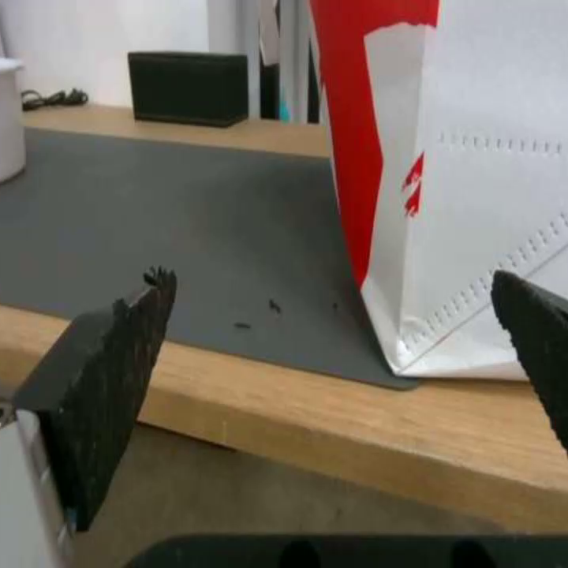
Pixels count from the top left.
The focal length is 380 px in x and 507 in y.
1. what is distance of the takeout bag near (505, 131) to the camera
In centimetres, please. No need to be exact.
18 cm
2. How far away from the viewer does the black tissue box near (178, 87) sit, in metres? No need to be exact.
0.73 m
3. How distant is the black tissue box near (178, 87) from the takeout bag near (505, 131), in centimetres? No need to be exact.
68 cm
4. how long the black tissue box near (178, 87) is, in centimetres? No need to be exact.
23 cm
